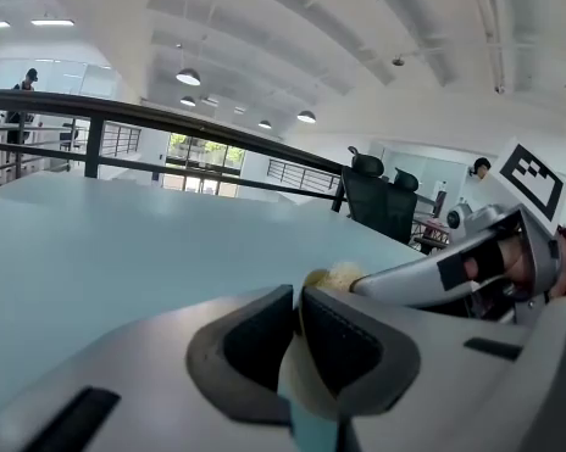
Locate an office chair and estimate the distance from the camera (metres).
(383,201), 1.16 m

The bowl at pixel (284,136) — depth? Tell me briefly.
I don't see the bowl anywhere in the frame.

